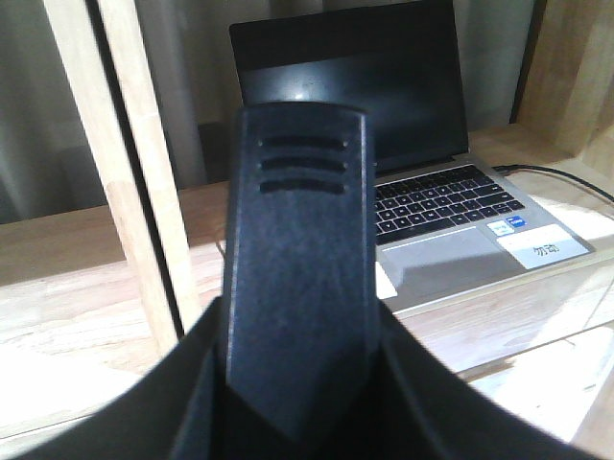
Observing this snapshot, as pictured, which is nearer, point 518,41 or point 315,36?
point 315,36

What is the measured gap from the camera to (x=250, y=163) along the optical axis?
9.4cm

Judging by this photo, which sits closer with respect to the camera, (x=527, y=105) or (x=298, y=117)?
(x=298, y=117)

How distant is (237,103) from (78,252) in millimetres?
293

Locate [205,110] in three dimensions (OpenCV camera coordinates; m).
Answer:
(-0.129, -0.143, 0.677)

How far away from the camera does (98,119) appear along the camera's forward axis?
271mm

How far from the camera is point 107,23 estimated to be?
24.8 cm

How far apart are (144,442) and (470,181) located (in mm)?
611

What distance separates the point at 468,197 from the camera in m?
0.587

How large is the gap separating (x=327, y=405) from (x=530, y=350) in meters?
0.428

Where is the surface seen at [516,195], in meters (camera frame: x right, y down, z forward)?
(0.274, -0.019, 0.589)

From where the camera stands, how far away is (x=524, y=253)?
50.9 centimetres

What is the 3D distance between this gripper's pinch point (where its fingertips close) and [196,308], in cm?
27.7

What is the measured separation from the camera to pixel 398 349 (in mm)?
85

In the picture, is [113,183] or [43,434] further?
[43,434]

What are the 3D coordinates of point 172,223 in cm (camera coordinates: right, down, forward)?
(-8.6, 0.9, 33.0)

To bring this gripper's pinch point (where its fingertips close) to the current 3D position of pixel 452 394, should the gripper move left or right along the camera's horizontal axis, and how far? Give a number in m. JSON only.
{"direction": "right", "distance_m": 0.023}

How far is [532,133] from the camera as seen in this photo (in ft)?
2.441

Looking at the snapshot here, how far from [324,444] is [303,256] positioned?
0.032 m

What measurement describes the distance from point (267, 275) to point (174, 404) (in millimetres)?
28

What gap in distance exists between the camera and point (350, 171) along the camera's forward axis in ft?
0.308

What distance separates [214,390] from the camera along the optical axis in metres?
0.077

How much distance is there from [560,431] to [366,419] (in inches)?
25.22

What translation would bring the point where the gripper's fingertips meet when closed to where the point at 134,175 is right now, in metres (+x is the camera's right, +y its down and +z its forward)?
(-0.103, -0.052, 0.182)

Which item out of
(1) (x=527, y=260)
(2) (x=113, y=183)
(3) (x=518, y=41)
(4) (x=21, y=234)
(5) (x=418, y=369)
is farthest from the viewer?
(3) (x=518, y=41)

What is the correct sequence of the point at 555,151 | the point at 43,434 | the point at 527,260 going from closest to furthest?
the point at 43,434, the point at 527,260, the point at 555,151

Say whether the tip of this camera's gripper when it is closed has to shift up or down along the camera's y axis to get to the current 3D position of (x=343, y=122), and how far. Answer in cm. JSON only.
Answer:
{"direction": "up", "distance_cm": 4.8}
